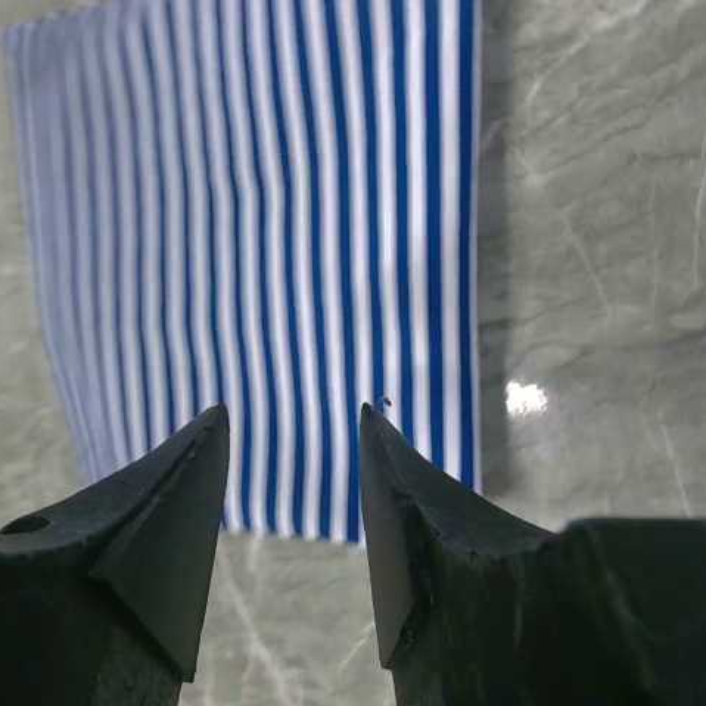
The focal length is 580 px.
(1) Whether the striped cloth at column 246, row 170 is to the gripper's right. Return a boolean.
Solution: false
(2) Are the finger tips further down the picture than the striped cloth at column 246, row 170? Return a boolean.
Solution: true
